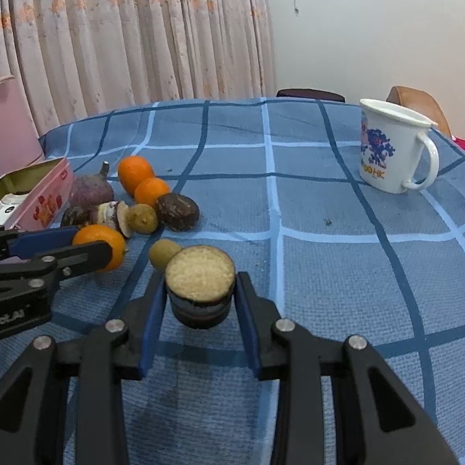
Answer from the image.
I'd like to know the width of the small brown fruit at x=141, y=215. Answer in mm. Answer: 27
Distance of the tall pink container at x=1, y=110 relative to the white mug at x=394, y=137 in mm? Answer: 648
